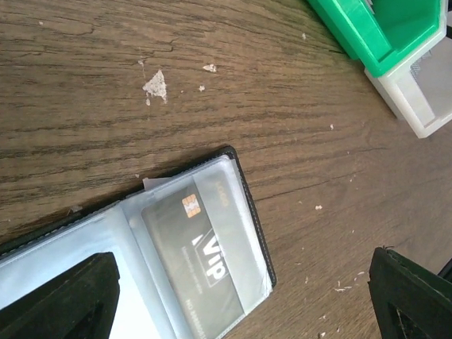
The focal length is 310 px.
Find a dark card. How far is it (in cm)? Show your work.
Pixel: (178, 223)
Opposite edges: (168, 276), (221, 253)
Size in the image = √((221 − 168)² + (276 − 253)²) = 58 px
Physical size ≈ 3.3 cm
Distance = focal length × physical size ÷ size in the image = 310 × 3.3 ÷ 58 = 17.6 cm
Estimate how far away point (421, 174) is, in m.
0.438
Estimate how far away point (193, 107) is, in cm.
19.1
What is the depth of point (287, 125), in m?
0.250
